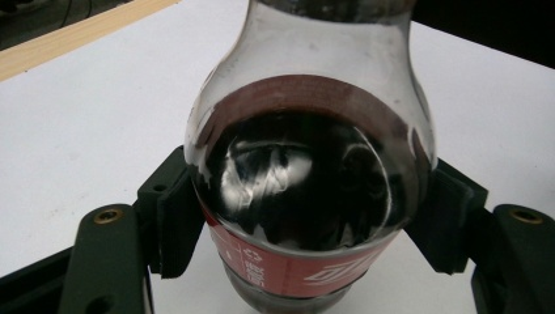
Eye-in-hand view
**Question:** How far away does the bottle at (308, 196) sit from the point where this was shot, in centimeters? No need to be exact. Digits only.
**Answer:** 6

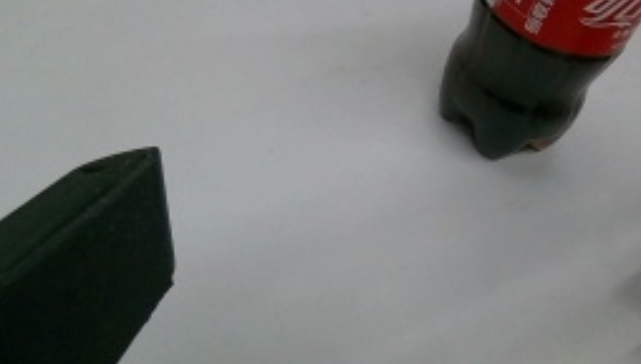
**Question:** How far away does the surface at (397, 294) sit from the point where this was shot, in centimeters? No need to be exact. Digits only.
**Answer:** 20

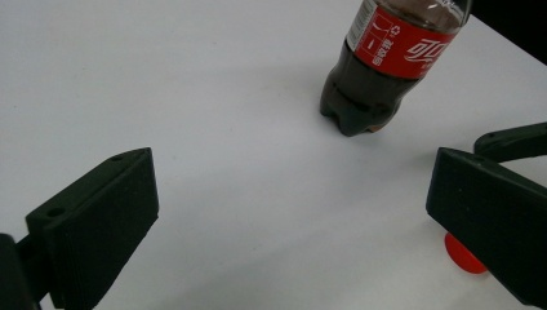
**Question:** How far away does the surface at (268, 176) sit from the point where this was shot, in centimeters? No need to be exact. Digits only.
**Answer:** 20

